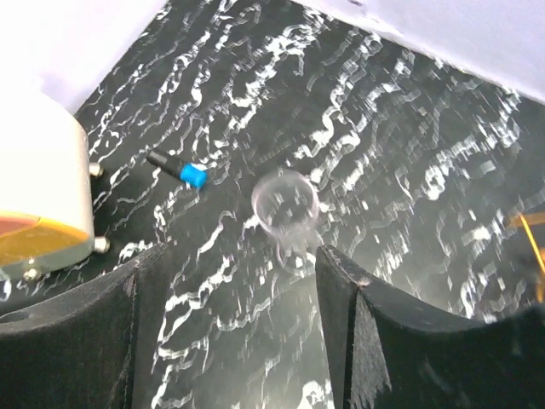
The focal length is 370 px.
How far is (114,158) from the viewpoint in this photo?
0.59 metres

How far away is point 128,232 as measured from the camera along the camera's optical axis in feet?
1.80

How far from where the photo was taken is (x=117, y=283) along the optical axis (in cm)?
9.8

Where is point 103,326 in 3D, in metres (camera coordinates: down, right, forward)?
(0.028, -0.038, 0.081)

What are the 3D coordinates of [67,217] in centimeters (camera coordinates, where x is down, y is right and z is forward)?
(1.5, -23.4, 41.2)

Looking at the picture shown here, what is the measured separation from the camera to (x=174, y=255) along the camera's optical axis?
1.732 feet

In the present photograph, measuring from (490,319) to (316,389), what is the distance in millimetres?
227

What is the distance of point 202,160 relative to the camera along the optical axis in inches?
22.36

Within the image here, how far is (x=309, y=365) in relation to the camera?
1.501 feet

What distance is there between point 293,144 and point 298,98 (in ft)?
0.26

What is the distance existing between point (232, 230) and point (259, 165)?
0.344ft

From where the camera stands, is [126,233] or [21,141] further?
[126,233]

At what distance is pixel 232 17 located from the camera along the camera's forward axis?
0.65m

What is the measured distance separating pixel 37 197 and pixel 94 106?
0.30m

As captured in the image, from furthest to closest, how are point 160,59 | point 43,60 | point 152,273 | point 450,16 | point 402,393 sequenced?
point 160,59
point 43,60
point 450,16
point 152,273
point 402,393

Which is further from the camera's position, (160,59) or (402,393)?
(160,59)

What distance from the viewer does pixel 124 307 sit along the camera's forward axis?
0.09 metres

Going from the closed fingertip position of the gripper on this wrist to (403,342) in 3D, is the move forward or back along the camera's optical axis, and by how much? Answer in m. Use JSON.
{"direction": "back", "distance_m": 0.088}

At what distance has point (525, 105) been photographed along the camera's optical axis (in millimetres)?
522

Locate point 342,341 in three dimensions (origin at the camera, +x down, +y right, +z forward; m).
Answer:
(0.039, 0.020, 0.104)

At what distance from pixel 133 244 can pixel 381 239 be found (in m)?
0.35

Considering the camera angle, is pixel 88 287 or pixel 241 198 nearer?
pixel 88 287

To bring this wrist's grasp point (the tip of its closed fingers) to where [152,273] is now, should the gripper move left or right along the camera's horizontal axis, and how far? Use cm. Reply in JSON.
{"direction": "left", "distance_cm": 2.7}

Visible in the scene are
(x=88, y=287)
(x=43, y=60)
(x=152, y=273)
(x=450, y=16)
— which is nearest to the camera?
(x=88, y=287)

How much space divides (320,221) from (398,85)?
24.0 cm

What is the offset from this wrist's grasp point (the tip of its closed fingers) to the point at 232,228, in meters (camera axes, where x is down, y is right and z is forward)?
(0.016, -0.044, 0.378)

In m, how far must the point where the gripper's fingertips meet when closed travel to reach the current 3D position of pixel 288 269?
0.36
